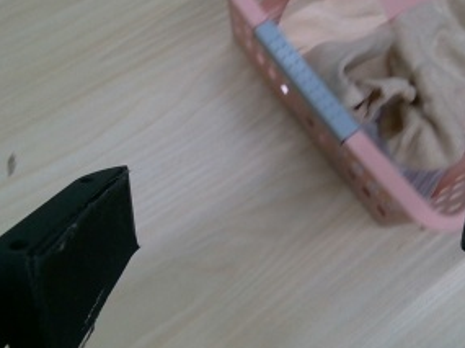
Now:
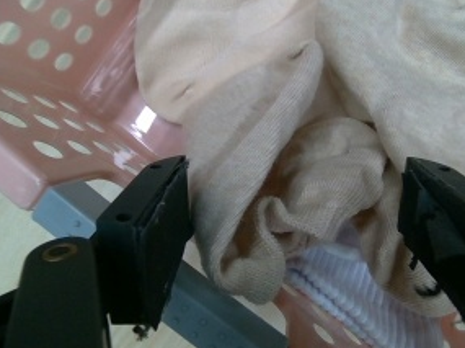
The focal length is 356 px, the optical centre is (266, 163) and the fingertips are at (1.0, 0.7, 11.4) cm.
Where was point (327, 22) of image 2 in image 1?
[398, 26]
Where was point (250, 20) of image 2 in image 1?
[348, 26]
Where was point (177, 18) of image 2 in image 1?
[309, 11]
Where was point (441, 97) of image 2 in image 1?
[451, 79]
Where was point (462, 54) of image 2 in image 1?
out of view
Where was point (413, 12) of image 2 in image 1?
[443, 38]
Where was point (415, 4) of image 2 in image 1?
[445, 34]
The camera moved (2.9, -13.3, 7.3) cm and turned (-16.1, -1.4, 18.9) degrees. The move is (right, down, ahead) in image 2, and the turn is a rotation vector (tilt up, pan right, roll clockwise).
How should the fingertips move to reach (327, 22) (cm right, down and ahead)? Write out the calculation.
Same point in image 1: (398, 26)
Lens distortion: small
With the camera's turn undone = (398, 26) rotated by (16.1, 1.4, -18.9) degrees = (354, -155)
Disparity in y = -155 − 22 = -177 px
Pixels from centre = -155 − 163 = -318 px
Depth = (focal length × move down − pixels from centre × move ahead) ÷ disparity = (356 × (-13.3) − (-318) × 7.3) ÷ (-177) = (-4734.8 − (-2321.4)) ÷ (-177) = -2413.4 ÷ (-177) = 13.6 cm
Right of the camera = (x − centre x) × depth ÷ focal length = (327 − 266) × 13.6 ÷ 356 = 2.3 cm
Down from the camera = (y − centre y) × depth ÷ focal length = (22 − 163) × 13.6 ÷ 356 = -5.4 cm
From the fingertips = (right, down, depth) − fingertips = (2.3, -5.4, 13.6) − (1.0, 0.7, 11.4) = (1.3, -6.1, 2.2) cm
Between the fingers? no
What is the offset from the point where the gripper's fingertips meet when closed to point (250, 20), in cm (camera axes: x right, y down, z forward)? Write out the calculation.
Same point in image 1: (348, 26)
Lens distortion: small
With the camera's turn undone = (348, 26) rotated by (16.1, 1.4, -18.9) degrees = (296, -132)
Disparity in y = -132 − 20 = -152 px
Pixels from centre = -132 − 163 = -295 px
Depth = (focal length × move down − pixels from centre × move ahead) ÷ disparity = (356 × (-13.3) − (-295) × 7.3) ÷ (-152) = (-4734.8 − (-2153.5)) ÷ (-152) = -2581.3 ÷ (-152) = 17.0 cm
Right of the camera = (x − centre x) × depth ÷ focal length = (250 − 266) × 17.0 ÷ 356 = -0.8 cm
Down from the camera = (y − centre y) × depth ÷ focal length = (20 − 163) × 17.0 ÷ 356 = -6.8 cm
From the fingertips = (right, down, depth) − fingertips = (-0.8, -6.8, 17.0) − (1.0, 0.7, 11.4) = (-1.8, -7.5, 5.6) cm
Between the fingers? no
